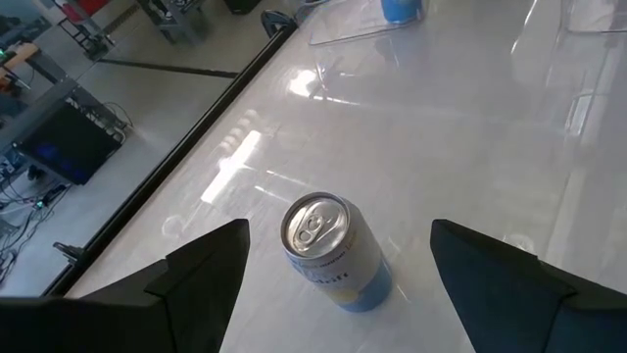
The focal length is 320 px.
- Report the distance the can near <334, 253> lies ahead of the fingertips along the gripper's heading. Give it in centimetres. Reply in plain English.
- Depth-wise, along the approach, the can near <334, 253> lies in front of the fingers by 8.7 centimetres.
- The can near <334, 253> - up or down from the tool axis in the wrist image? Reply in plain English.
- As shown by the wrist cam, the gripper reaches the can near <334, 253> in aim by moving down.
